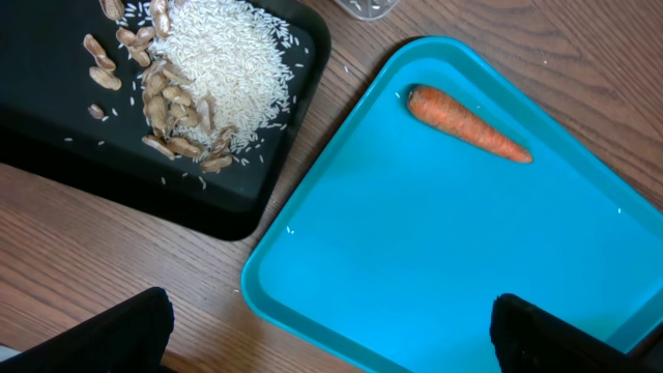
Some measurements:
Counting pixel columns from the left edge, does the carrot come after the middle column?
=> yes
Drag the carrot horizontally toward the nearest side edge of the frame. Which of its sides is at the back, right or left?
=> left
